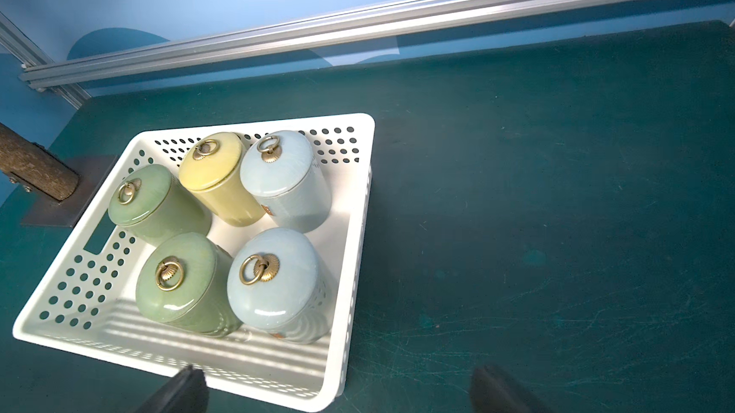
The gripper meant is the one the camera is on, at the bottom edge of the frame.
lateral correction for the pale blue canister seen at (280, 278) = left
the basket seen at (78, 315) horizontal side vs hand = left
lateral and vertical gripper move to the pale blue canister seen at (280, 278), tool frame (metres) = left by 0.04, down by 0.05
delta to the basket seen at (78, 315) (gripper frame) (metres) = left by 0.30, down by 0.15, forward by 0.19
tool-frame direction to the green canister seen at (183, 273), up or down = down
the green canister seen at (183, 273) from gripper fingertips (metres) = 0.21
